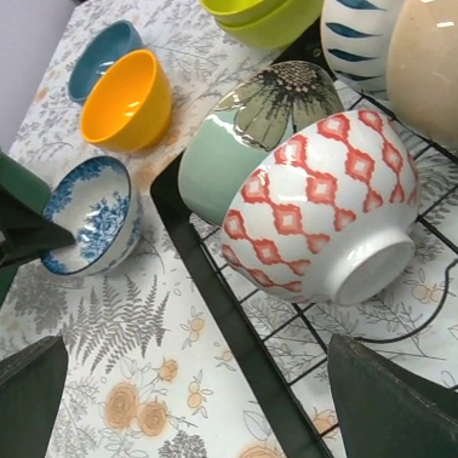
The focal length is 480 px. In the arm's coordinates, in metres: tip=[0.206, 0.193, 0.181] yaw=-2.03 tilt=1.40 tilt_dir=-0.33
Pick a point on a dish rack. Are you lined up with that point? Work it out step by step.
Dish rack: pixel (218, 316)
Where the gripper would land, going straight down: (381, 430)
Offset right in the picture ≈ -0.065 m
Offset up in the picture ≈ 0.065 m
Picture right, in the arm's axes = (cos(yaw), sin(yaw)) = (cos(-2.03), sin(-2.03)) = (-0.443, -0.896)
Picture up, in the arm's axes = (-sin(yaw), cos(yaw)) = (0.896, -0.443)
Move = offset right * picture right + offset up * picture up = -0.065 * (-0.443, -0.896) + 0.065 * (0.896, -0.443) = (0.087, 0.029) m
Goal = tip + move = (0.206, 0.193) + (0.087, 0.029) = (0.293, 0.222) m
Length of the move = sqrt(0.087^2 + 0.029^2) = 0.092 m
Lined up (within 0.02 m)? 0.092 >= 0.02, so no
